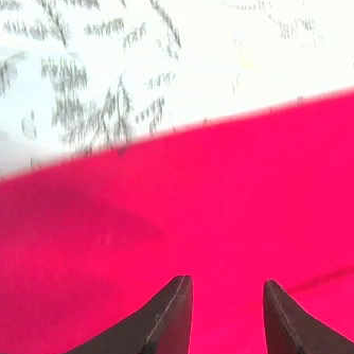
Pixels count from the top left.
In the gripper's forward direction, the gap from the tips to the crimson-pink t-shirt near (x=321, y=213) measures 7.8 centimetres.
